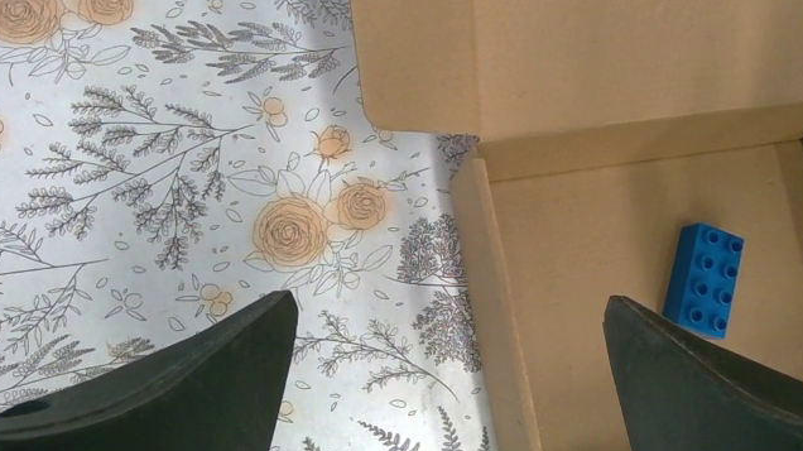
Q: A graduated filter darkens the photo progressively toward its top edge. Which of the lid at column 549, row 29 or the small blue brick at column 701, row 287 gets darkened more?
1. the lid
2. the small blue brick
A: 1.
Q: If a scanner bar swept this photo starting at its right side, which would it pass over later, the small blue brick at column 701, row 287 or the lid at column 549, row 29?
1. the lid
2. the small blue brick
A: 1.
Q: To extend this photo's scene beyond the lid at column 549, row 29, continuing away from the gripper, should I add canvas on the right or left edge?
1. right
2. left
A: 1.
